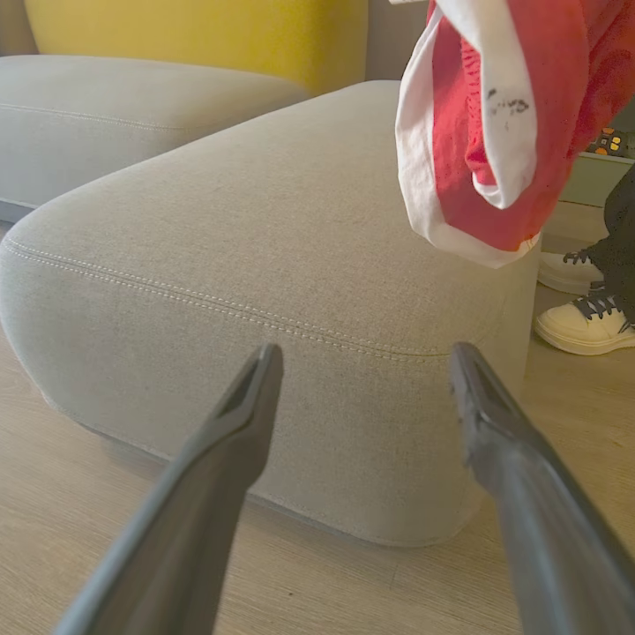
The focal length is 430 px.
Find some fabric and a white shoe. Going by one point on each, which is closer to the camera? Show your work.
Fabric: at (237, 245), depth ~ 39.5 cm
White shoe: at (582, 327), depth ~ 89.0 cm
Compare the depths: 39.5 < 89.0
Closer: fabric
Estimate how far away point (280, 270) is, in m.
0.373
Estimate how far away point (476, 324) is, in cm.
36.0
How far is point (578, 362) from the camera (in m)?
0.870
